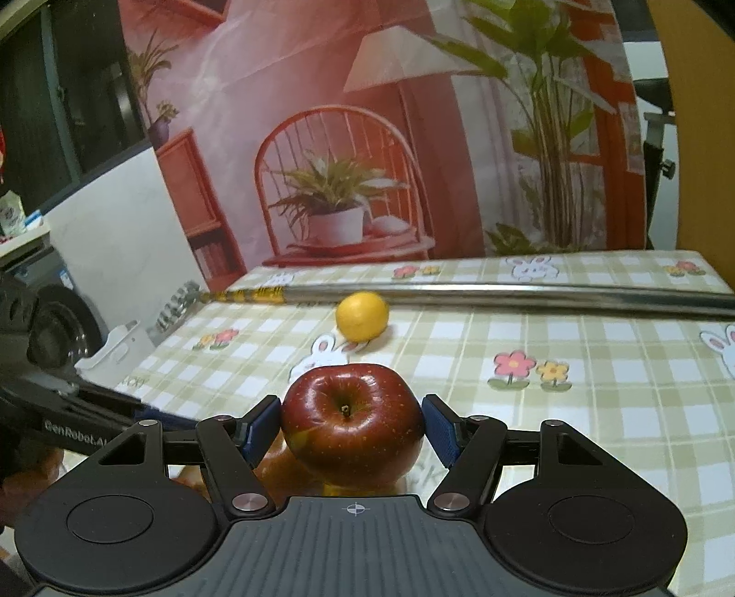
Pixel (626,222) is more remote from the camera than pixel (567,399) by 28.3 cm.
The Euclidean distance from the red apple at pixel (352,425) to pixel (623,261) measures 50.1 cm.
The z-distance from the camera to pixel (265,306) is 57.2 cm.
Pixel (375,298) sits deeper in the scene than the red apple at pixel (352,425), by 27.1 cm.
Between pixel (265,306) and pixel (567,399), the distance is 47.5 cm.
The distance between the lens and pixel (623,261) is 38.9 cm.
The estimated distance from pixel (626,222) to pixel (212,366) is 81.7 cm.
The camera sees pixel (212,366) at a depth of 44.8 cm.
